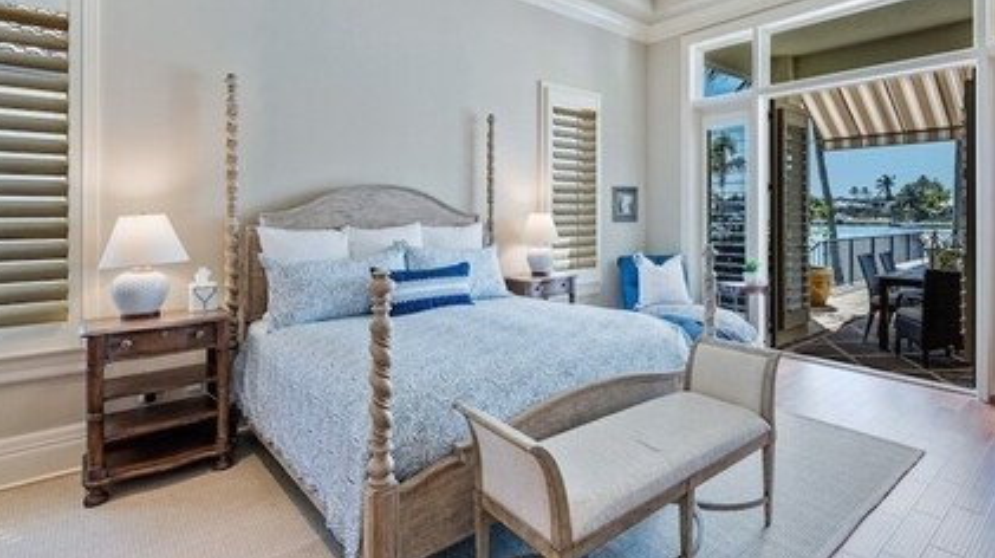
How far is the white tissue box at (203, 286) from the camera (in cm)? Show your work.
Edges: (203, 265), (203, 311)
Real size: about 24.9 cm
Size in pixels = 311 - 265 = 46 px
Focal length: about 560 px
Depth = focal length * real size / size in pixels = 560 * 24.9 / 46 = 303.1 cm
